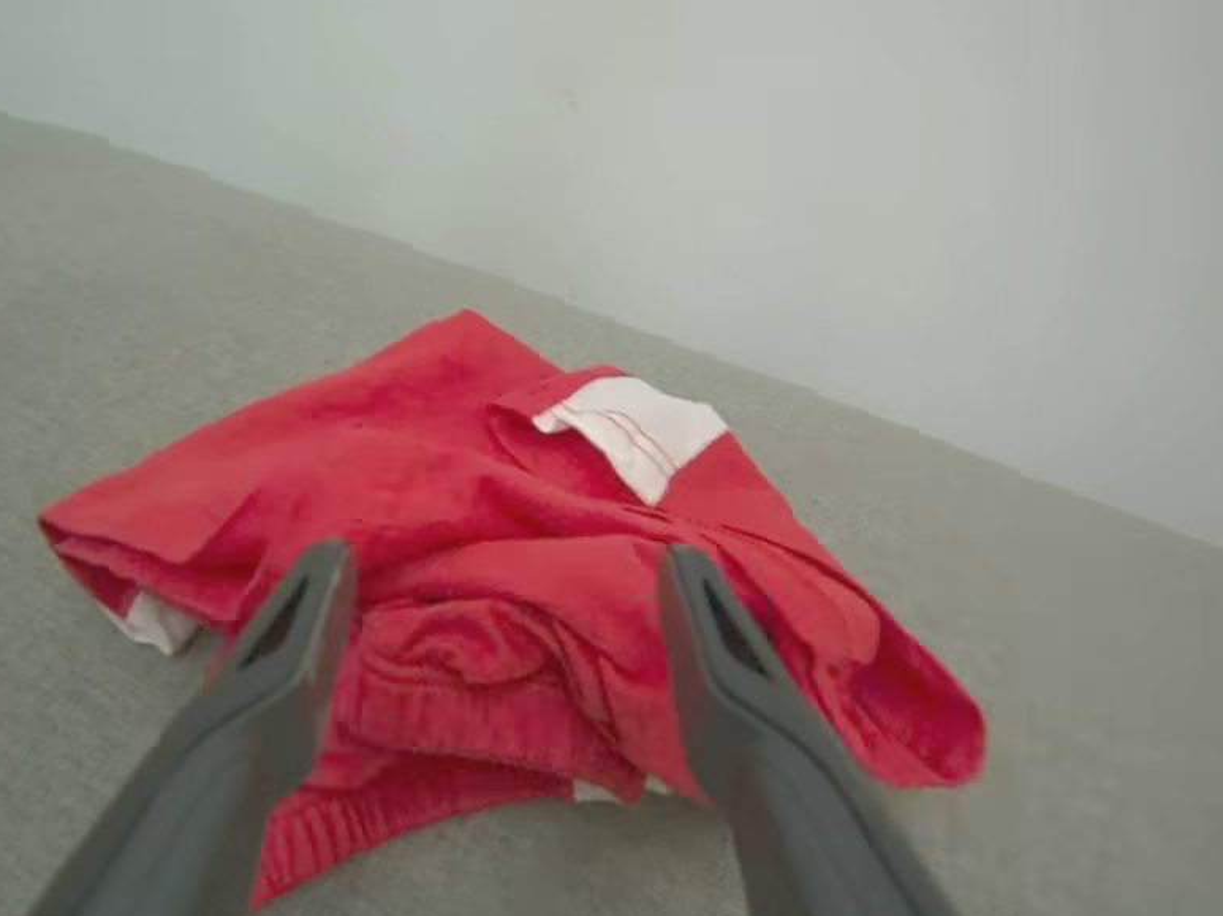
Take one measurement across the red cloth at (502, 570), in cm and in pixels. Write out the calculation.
Real size ~ 13.2 cm
Edges: (458, 315), (542, 797)
Apparent size = sqrt((542 - 458)**2 + (797 - 315)**2) = 489 px
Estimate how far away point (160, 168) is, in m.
0.48
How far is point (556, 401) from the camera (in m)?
0.21
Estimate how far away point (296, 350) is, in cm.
30.3
